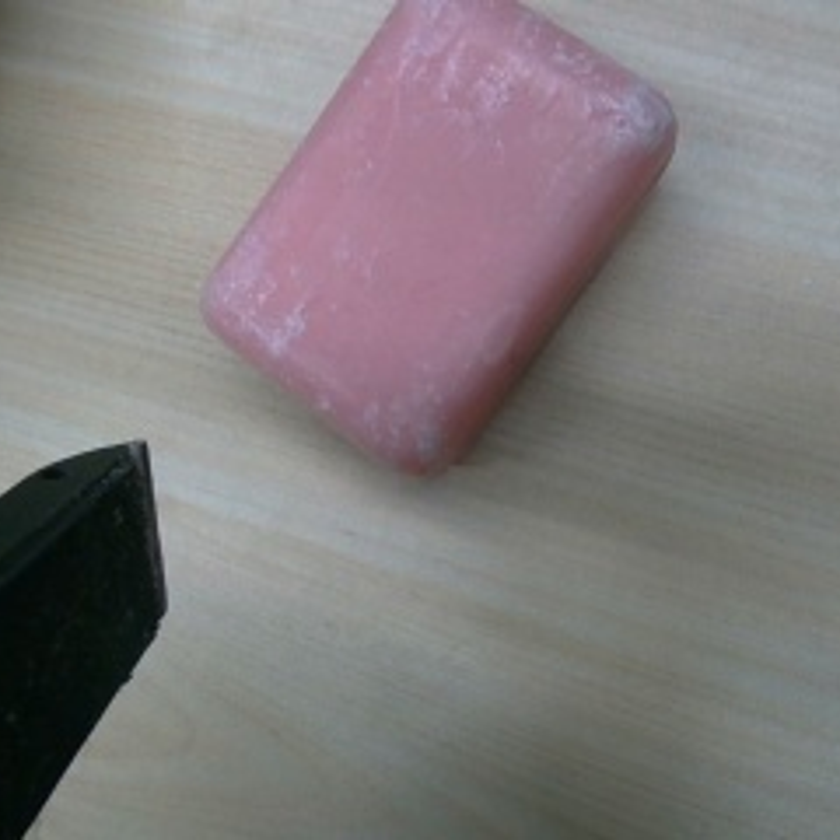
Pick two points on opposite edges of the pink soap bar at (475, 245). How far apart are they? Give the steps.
Real span: about 5.2 cm
Endpoints: (312, 134), (566, 308)
Span in pixels = sqrt((566 - 312)^2 + (308 - 134)^2) = 308 px
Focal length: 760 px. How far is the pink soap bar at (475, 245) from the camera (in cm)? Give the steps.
Distance = focal length * real span / span in pixels = 760 * 5.2 / 308 = 12.8 cm
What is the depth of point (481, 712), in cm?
15.2
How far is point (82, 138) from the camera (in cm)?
17.0
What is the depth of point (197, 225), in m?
0.17
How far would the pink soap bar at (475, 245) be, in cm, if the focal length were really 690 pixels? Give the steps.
Distance = focal length * real span / span in pixels = 690 * 5.2 / 308 = 11.6 cm
